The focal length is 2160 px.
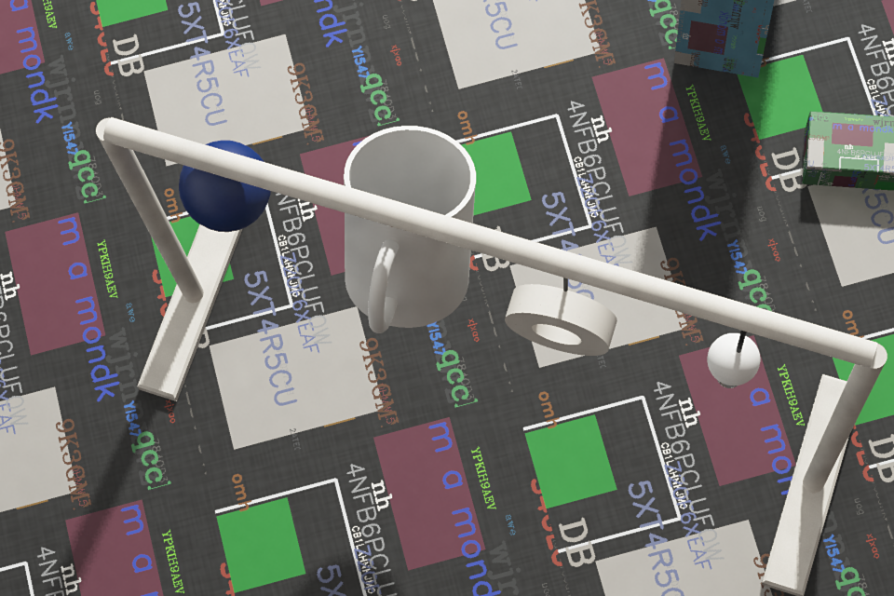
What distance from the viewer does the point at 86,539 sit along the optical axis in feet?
5.130

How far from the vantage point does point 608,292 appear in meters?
1.602

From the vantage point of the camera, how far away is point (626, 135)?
5.382ft

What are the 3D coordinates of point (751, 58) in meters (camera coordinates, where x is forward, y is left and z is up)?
(1.619, -0.228, 0.180)

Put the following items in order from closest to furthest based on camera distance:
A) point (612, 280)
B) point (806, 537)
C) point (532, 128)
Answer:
point (612, 280) < point (806, 537) < point (532, 128)

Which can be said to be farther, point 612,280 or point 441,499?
point 441,499

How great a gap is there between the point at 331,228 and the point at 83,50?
249mm

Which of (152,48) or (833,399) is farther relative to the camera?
(152,48)

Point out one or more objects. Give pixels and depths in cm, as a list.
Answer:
- bulb (733, 361): 130.8 cm

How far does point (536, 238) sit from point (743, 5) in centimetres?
23.3

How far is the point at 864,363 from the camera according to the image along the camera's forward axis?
1.234 meters

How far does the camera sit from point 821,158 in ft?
5.211

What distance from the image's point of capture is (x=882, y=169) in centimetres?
158.3

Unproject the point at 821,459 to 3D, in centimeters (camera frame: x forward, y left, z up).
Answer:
(144.8, -25.2, -10.8)

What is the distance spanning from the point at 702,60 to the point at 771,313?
0.441 m

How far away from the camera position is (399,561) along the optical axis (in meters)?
1.547

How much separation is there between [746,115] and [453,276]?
1.244 ft

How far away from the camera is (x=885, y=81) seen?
1.643m
